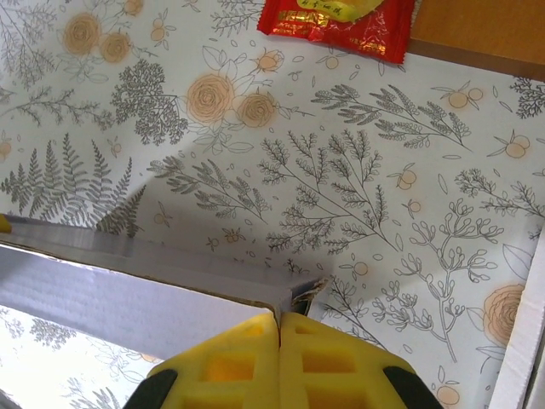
Setting something down next to the red snack packet at <379, 36> but not between the red snack packet at <379, 36> and the wooden block at <489, 34>, which side of the red snack packet at <379, 36> should it go, left or right?
left
To tow the red snack packet at <379, 36> over to the wooden block at <489, 34>, which way should the robot drag it, right or left?
right
If the image centre were the origin and the x-axis pointed left, would the paper box at <146, 297>'s x value be positive or negative?
positive
Suppose a robot must pull the paper box at <146, 297>, not push it, so it ends up further off-centre in the image. Which side of the paper box at <146, 297> should the gripper hold, left or right?
left
